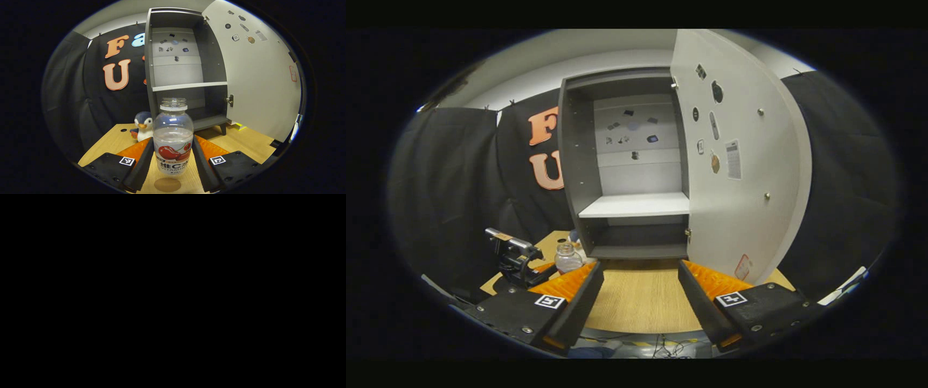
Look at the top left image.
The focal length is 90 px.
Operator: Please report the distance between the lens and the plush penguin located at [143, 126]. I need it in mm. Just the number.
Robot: 353
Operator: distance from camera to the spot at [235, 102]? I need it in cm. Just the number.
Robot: 32.1
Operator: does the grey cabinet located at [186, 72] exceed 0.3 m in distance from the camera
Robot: Yes
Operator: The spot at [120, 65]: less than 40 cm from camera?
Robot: No
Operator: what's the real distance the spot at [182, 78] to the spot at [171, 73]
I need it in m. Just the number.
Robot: 0.081
